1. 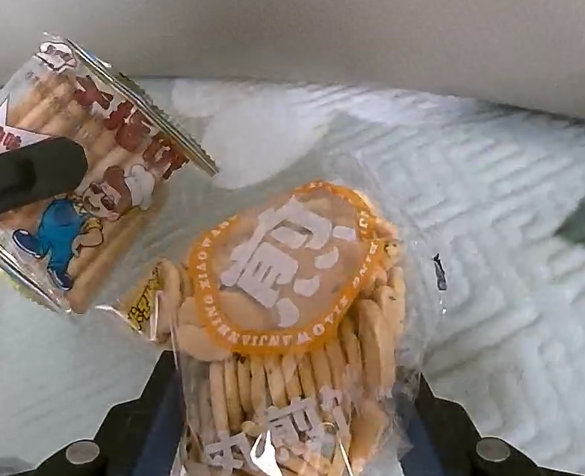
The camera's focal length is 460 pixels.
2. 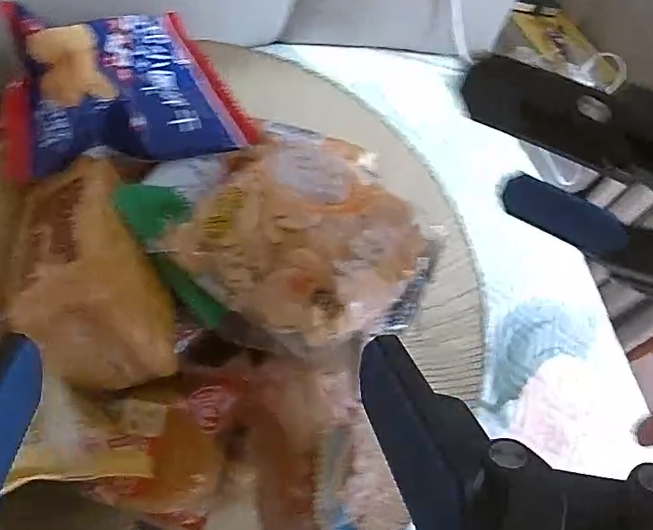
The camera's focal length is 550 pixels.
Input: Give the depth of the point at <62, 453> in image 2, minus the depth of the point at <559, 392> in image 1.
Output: 73 mm
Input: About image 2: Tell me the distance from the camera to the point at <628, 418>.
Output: 405 mm
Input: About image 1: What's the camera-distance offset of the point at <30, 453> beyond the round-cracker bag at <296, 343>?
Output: 54 mm
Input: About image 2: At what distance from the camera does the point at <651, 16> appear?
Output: 763 mm
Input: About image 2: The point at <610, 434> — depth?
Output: 387 mm
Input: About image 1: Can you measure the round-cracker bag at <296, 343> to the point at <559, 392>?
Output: 70 mm
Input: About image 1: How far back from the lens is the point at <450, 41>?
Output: 132 mm
